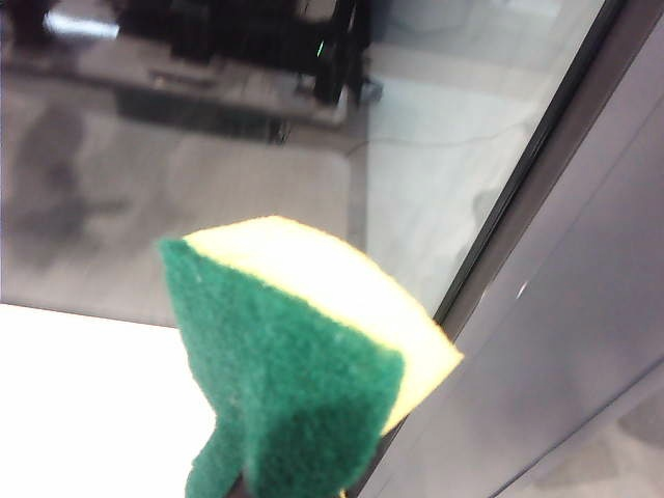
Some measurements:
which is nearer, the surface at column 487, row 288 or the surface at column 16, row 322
the surface at column 487, row 288
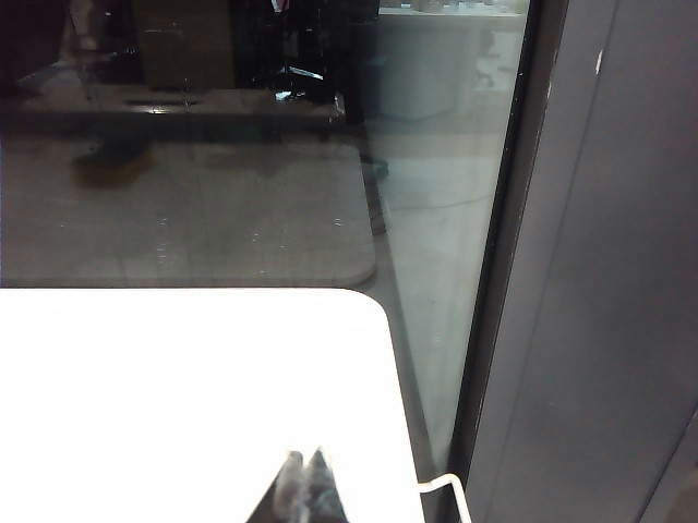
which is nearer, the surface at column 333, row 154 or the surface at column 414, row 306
the surface at column 333, row 154
